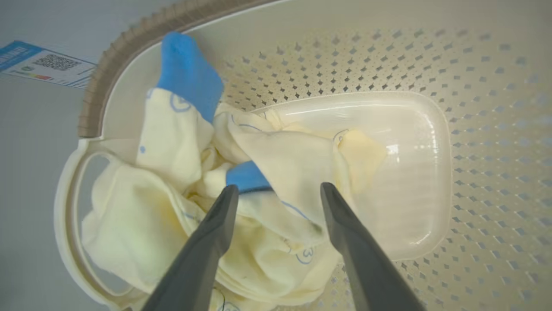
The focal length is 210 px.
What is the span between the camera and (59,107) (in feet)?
0.795

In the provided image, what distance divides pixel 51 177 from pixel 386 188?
1.316 ft

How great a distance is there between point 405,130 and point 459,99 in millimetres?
45

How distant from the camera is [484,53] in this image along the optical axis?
0.124 meters

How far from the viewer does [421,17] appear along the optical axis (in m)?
0.133

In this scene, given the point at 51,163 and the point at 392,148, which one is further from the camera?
the point at 51,163

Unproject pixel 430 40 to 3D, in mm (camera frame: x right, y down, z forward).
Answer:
(111, -94, 147)

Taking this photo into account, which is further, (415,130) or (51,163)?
(51,163)

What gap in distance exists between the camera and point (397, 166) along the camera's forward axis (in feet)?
0.646

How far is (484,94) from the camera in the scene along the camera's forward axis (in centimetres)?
13.9

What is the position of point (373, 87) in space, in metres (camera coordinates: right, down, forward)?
(0.089, -0.076, 0.193)

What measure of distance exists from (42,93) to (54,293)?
278 millimetres

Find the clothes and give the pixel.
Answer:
(142, 207)

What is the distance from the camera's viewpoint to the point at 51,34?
0.160 metres

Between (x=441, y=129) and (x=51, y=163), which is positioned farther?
(x=51, y=163)

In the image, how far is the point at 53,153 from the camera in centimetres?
25.3

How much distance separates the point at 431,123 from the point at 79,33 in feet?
1.032

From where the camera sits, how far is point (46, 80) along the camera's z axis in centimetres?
22.9
